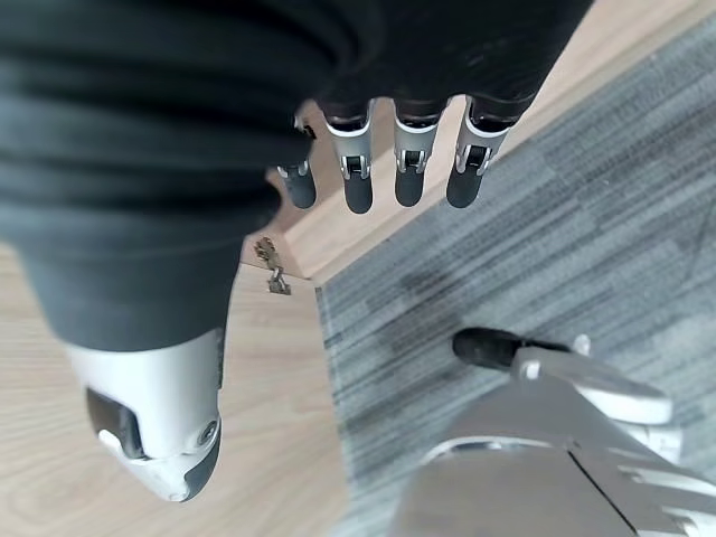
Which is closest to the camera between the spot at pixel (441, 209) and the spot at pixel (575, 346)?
the spot at pixel (575, 346)

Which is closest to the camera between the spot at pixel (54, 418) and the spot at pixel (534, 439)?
the spot at pixel (534, 439)

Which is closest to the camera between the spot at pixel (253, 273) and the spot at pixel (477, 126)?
the spot at pixel (477, 126)

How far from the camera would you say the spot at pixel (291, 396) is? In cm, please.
52.5 centimetres

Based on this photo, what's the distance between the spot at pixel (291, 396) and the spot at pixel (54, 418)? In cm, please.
30.8 centimetres

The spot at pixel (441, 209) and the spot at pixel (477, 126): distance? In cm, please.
56.0 centimetres

